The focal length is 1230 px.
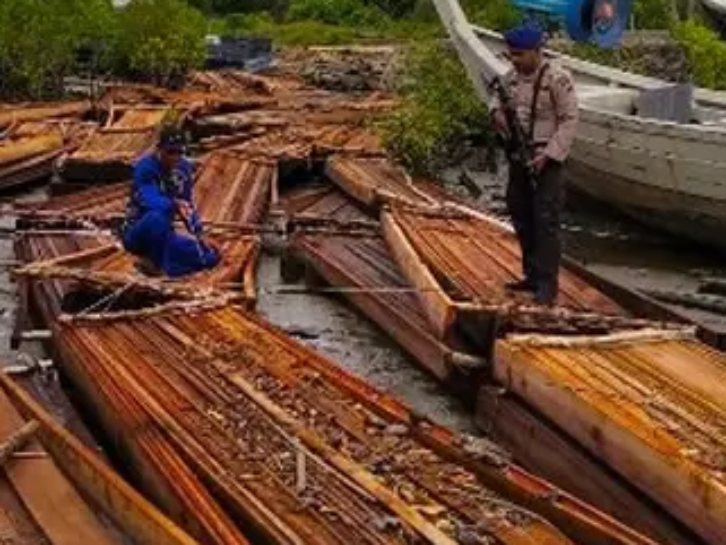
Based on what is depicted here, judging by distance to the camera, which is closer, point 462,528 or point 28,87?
point 462,528

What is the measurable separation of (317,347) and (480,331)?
2.00 meters

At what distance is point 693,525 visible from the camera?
4.49 meters

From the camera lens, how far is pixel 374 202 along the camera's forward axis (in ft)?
36.9

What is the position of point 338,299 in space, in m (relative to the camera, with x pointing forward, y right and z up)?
(9.67, -0.20, -0.21)

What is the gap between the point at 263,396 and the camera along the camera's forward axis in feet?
17.9

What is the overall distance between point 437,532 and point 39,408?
200 cm

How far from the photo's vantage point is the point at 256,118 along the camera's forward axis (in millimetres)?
17253

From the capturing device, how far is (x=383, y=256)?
31.9 ft

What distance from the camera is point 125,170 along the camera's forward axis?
13.0 meters

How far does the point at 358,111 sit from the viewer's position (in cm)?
1867

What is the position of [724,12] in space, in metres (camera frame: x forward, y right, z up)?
(17.88, 4.91, 3.57)

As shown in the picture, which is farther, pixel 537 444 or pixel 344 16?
pixel 344 16

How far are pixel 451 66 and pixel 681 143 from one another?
5.25m

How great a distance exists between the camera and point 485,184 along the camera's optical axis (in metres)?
15.2

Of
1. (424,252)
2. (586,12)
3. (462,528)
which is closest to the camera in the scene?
(462,528)

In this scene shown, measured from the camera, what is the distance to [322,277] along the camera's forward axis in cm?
975

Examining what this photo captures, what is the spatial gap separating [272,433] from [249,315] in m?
2.00

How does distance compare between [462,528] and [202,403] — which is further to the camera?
[202,403]

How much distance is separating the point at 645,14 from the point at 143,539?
73.1 ft

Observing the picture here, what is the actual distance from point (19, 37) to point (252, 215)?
11.4m

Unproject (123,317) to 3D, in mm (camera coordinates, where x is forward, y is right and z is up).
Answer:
(6879, -1359, -256)

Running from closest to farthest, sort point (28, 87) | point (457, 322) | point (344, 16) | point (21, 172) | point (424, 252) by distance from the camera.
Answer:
point (457, 322) < point (424, 252) < point (21, 172) < point (28, 87) < point (344, 16)
